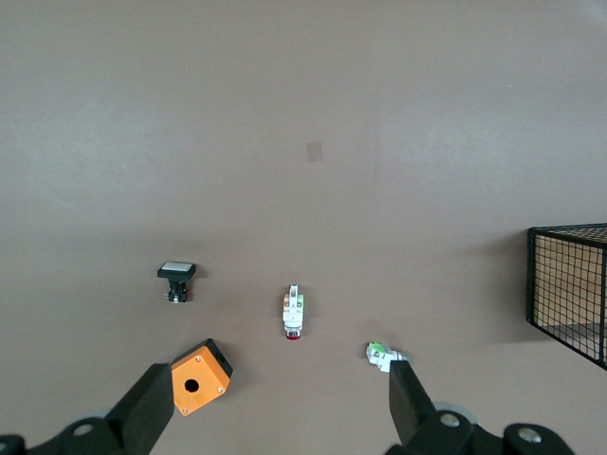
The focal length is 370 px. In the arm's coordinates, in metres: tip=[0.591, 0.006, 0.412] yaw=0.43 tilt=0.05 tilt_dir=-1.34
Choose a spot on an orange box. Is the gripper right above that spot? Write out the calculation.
Orange box: pixel (201, 372)
Going straight down, the gripper lands at: (302, 234)
Gap right in the image ≈ -0.151 m
Gap up in the image ≈ -0.189 m
Image right, in the arm's axes = (cos(yaw), sin(yaw)) = (cos(0.43), sin(0.43)) = (0.909, 0.417)
Image up, in the arm's axes = (-sin(yaw), cos(yaw)) = (-0.417, 0.909)
Move = gap right × image right + gap up × image up = -0.151 × (0.909, 0.417) + (-0.189) × (-0.417, 0.909) = (-0.058, -0.235) m
New position = tip + move = (0.591, 0.006) + (-0.058, -0.235) = (0.533, -0.229) m
Length of the move = √((-0.058)² + (-0.235)²) = 0.242 m
Lined up (within 0.02 m)? 0.242 ≥ 0.02, so no
